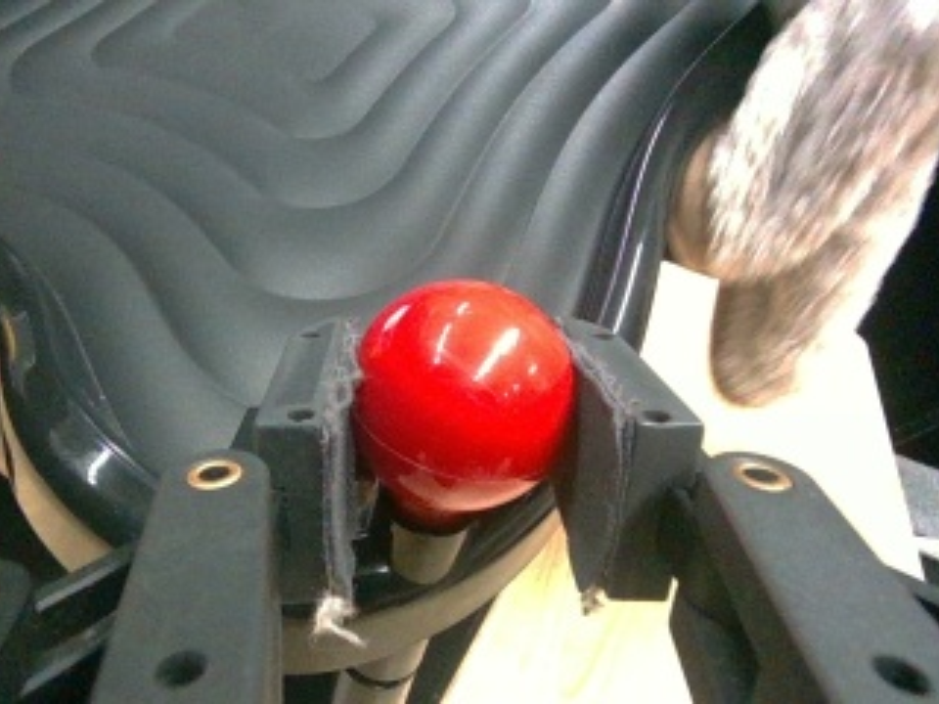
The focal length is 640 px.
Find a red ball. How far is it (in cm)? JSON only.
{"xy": [465, 400], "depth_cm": 8.2}
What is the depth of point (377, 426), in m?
0.087
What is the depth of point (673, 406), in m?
0.077
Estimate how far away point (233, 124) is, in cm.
21.4
